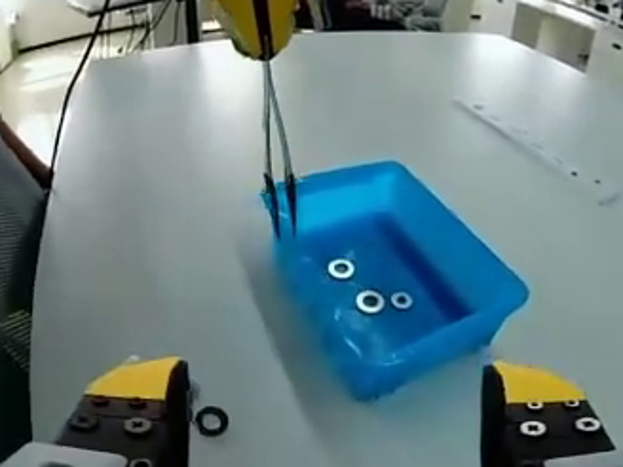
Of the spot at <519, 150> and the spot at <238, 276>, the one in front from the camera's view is the spot at <238, 276>.
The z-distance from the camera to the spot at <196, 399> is 22.0 cm.
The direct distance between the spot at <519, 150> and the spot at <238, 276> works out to 39.3 cm.
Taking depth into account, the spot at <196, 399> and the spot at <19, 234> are 24.2 cm apart.
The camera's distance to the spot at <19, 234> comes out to 30.8 cm.
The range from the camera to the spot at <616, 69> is 182.8 cm.
